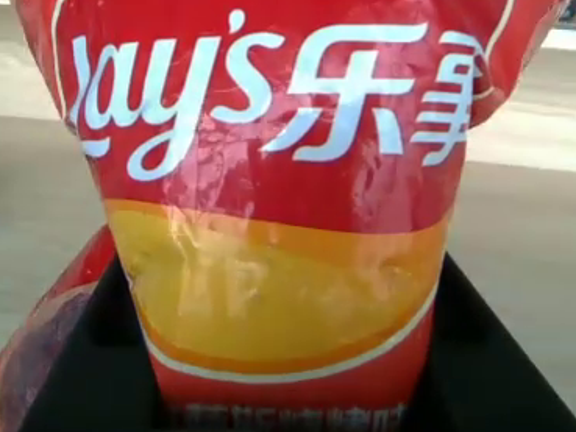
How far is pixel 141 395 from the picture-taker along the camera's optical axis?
0.07 metres

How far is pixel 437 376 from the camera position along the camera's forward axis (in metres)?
0.07

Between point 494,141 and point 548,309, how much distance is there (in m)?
0.30

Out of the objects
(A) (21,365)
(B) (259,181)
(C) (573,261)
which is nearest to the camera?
(B) (259,181)

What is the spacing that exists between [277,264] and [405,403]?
0.100ft

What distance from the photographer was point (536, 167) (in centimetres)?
68.0

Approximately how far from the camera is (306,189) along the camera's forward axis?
63 mm

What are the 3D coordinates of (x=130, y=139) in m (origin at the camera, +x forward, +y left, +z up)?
(0.064, 0.020, 0.010)

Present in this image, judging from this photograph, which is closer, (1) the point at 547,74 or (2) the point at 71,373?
(2) the point at 71,373

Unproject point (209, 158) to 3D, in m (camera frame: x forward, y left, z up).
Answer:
(0.062, 0.010, 0.007)

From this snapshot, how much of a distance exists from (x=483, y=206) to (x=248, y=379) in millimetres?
547

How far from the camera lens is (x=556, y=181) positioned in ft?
2.15

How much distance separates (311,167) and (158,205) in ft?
0.07

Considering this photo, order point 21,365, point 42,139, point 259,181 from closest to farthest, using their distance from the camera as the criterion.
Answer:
1. point 259,181
2. point 21,365
3. point 42,139

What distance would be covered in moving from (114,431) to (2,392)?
0.222ft

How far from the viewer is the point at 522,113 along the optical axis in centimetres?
64.3

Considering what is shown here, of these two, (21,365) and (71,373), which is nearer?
(71,373)

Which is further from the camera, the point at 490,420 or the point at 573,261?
the point at 573,261

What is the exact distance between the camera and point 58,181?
0.51m

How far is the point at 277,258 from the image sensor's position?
0.209ft

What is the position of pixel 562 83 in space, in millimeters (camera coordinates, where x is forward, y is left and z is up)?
(623, -315, 154)

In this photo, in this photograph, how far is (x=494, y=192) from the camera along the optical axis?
608mm

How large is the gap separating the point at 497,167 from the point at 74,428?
0.68m
